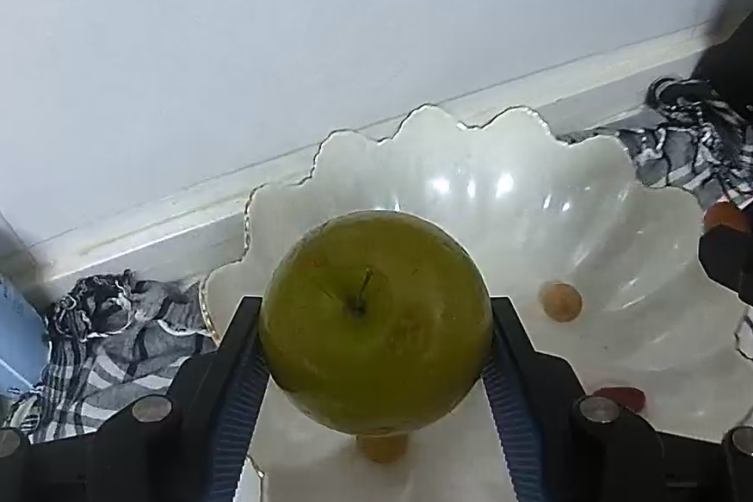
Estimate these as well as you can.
- width of the green apple less than 2 centimetres?
1: Yes
2: No
- 2
- For the green apple, the stationary target, which direction must the white scalloped bowl located at (540, 208) be moved horizontally in the image?
1: left
2: right
- 1
- Would you say the green apple is closer to the viewer than the white scalloped bowl located at (540, 208), or farther from the viewer?
1: closer
2: farther
- 1
